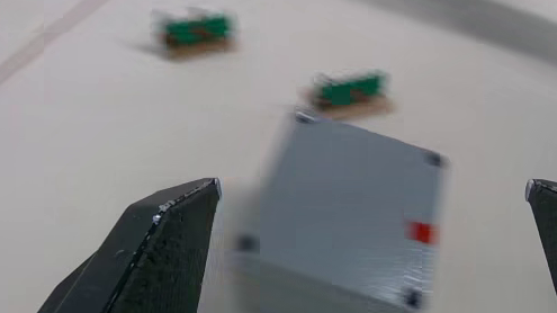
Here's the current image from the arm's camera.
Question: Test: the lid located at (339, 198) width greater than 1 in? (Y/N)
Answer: Y

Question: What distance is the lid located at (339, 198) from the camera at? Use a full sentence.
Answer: In camera coordinates, the lid located at (339, 198) has a depth of 176 mm.

